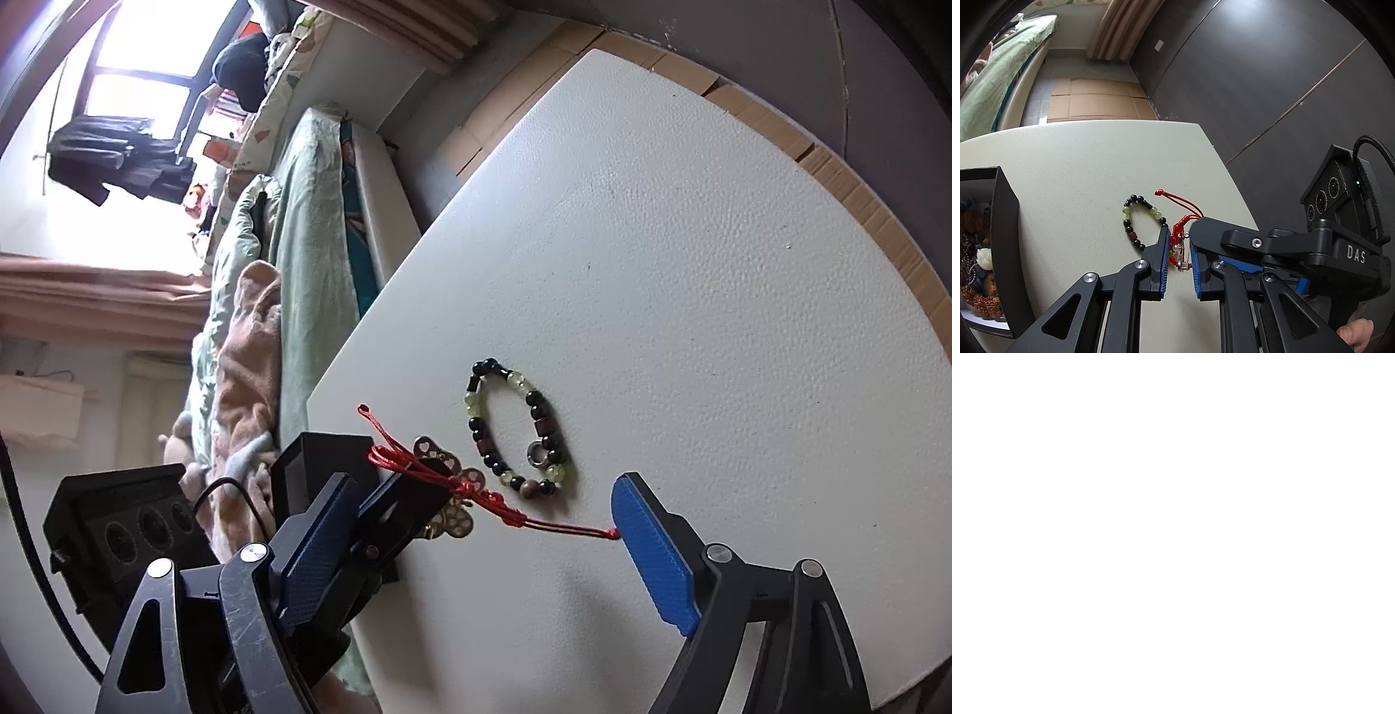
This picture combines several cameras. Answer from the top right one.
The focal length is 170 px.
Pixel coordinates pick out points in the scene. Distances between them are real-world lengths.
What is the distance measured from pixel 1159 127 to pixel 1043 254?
23.7cm

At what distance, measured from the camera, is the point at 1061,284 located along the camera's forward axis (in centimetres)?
9.9

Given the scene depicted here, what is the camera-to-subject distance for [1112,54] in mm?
997

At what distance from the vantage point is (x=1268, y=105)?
1.610 feet

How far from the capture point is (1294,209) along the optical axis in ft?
1.588

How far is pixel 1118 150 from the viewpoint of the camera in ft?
0.647

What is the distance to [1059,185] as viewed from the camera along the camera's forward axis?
0.454 feet

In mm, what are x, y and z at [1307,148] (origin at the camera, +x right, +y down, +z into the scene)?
(422, -133, 417)

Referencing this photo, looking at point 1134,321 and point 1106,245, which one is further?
point 1106,245

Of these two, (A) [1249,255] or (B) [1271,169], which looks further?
(B) [1271,169]

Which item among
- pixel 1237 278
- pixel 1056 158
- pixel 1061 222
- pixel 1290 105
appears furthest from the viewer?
pixel 1290 105

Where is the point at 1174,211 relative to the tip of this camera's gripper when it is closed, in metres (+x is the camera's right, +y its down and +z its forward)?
(-0.005, -0.009, 0.066)

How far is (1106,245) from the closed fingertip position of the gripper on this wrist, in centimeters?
7.0

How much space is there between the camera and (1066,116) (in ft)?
2.172

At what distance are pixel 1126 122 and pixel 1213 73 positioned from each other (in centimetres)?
64.8

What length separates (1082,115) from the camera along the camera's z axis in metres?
0.721

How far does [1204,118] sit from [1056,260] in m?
0.773

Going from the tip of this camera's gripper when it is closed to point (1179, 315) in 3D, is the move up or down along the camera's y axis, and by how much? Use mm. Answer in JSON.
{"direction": "down", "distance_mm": 94}

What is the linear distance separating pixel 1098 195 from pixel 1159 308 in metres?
0.130

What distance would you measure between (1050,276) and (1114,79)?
133.7 cm

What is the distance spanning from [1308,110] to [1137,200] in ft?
1.909

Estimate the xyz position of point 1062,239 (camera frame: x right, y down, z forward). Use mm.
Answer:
(-104, 45, 119)

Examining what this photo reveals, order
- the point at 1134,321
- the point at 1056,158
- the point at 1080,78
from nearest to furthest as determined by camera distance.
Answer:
1. the point at 1134,321
2. the point at 1056,158
3. the point at 1080,78

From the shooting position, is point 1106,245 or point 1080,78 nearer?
point 1106,245

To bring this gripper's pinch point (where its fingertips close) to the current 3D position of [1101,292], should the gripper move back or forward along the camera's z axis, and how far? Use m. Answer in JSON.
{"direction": "back", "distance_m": 0.068}

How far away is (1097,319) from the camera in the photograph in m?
0.050

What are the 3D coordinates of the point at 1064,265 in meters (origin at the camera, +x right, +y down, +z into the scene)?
(-0.099, 0.067, 0.109)
